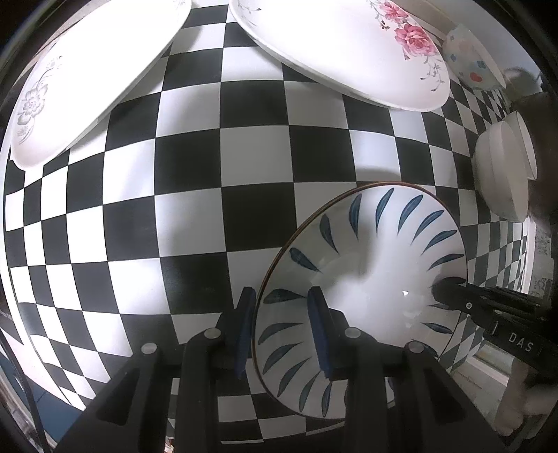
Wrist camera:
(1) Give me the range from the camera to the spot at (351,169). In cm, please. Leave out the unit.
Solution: 12.8
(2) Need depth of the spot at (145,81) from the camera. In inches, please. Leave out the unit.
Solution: 3.8
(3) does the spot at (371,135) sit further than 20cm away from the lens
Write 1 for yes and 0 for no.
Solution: 0
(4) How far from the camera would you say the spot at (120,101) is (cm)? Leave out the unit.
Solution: 9.6
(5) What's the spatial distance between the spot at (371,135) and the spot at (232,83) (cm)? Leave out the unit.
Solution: 10.1
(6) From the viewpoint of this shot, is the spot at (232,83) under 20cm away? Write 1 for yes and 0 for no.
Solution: 1
